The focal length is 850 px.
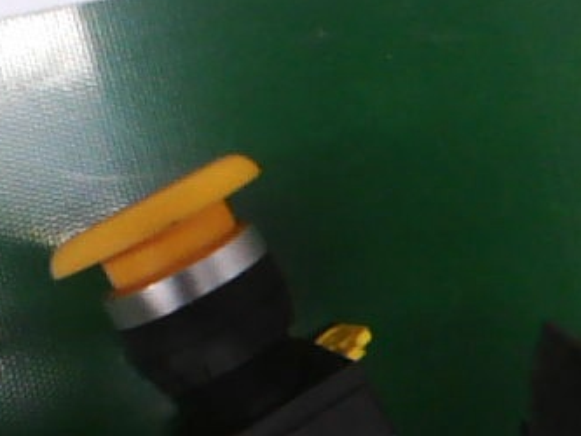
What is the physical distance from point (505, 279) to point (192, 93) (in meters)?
0.080

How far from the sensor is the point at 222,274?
0.143 meters

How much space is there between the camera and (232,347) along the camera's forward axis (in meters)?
0.143

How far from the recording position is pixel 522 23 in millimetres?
197

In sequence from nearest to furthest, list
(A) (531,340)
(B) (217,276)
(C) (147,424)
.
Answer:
(B) (217,276)
(C) (147,424)
(A) (531,340)

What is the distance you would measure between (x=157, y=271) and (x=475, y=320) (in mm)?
79

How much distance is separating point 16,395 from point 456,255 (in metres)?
0.096

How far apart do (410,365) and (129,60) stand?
87 millimetres

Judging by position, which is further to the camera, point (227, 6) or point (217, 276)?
point (227, 6)

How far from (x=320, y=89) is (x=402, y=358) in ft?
0.196

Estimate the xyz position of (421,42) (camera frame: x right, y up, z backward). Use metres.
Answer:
(0.029, 0.039, -0.191)

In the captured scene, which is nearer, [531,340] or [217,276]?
[217,276]

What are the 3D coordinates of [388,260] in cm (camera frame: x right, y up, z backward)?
(2.1, -0.9, -18.5)

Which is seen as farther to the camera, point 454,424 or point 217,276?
point 454,424

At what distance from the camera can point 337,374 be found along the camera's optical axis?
14.0 cm

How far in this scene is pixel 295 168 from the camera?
18.0cm

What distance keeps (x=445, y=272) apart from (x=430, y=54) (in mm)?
48

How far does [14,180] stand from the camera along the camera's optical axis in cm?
15.9

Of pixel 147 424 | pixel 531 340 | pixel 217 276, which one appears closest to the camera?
pixel 217 276

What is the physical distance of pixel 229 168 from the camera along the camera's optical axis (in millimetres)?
147

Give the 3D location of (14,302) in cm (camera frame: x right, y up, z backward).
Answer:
(-5.2, -1.6, -15.8)

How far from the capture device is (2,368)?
0.512 ft

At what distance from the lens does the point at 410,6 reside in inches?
7.51
